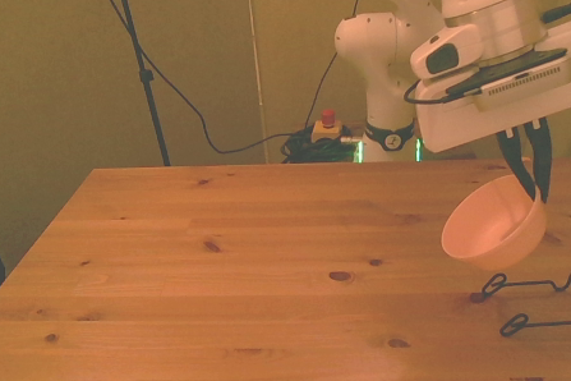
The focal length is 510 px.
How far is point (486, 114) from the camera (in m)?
0.51
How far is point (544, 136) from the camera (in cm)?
52.2
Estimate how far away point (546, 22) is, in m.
0.48
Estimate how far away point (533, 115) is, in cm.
50.9
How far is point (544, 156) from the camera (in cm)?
53.1
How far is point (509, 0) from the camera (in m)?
0.45
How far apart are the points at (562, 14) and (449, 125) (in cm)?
14.4
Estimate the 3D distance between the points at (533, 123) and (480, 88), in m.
0.07
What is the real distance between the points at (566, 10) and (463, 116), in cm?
13.3
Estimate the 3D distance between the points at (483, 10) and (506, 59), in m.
0.05
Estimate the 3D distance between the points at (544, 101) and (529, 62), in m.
0.04
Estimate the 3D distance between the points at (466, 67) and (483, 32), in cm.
3.5
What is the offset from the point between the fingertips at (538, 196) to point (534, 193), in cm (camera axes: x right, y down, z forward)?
-0.9, -0.3, -1.2
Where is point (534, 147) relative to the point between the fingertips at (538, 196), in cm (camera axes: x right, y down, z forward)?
-1.8, -5.0, -3.2
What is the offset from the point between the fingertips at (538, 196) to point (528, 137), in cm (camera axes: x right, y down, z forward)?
-2.6, -6.1, -3.4
